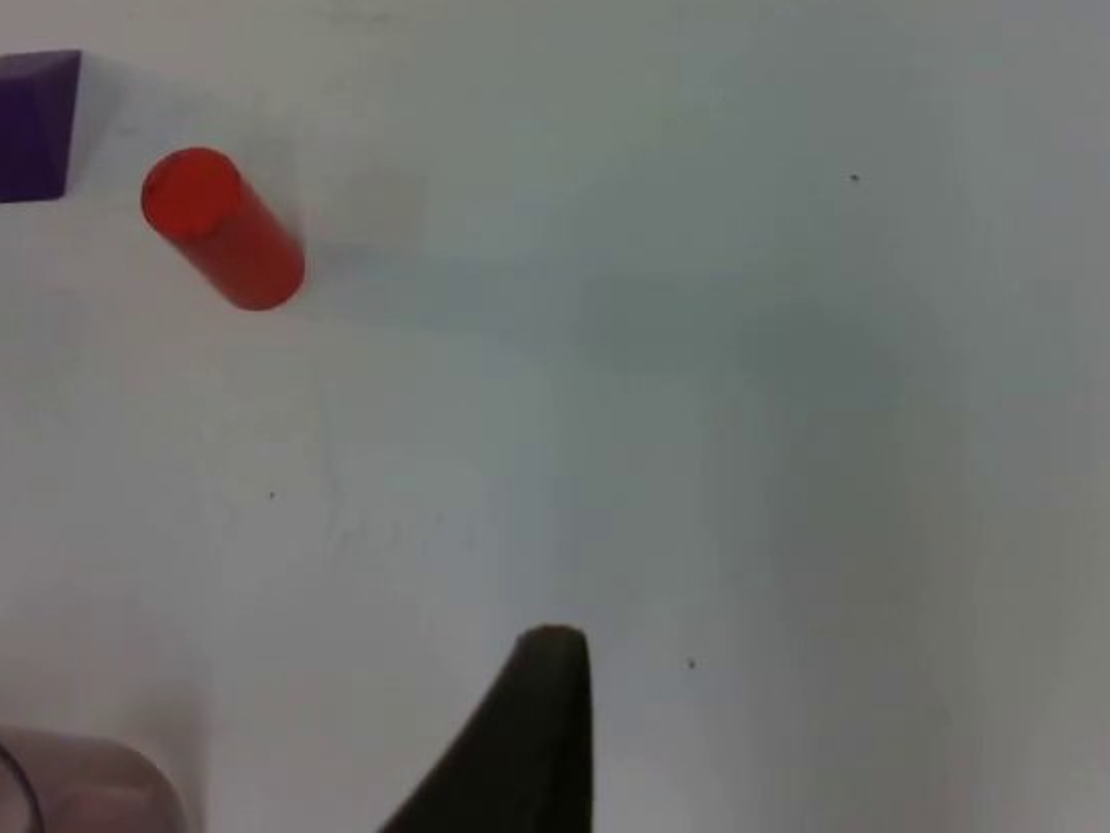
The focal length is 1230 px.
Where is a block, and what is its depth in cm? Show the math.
Position in the image: (35, 124)
Edge pixels: (38, 53), (38, 200)
Size in the image = 200 - 53 = 147 px
Actual size: about 5.2 cm
Distance from the camera = focal length * actual size / size in the image = 1230 * 5.2 / 147 = 43.5 cm
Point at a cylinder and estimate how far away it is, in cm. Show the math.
Position in the image: (224, 228)
Edge pixels: (192, 261), (258, 195)
Size in the image = sqrt((258 - 192)^2 + (261 - 195)^2) = 93 px
Actual size: about 2.7 cm
Distance from the camera = focal length * actual size / size in the image = 1230 * 2.7 / 93 = 35.7 cm
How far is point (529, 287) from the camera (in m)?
0.41
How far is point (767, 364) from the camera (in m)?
0.40
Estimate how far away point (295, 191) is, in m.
0.42
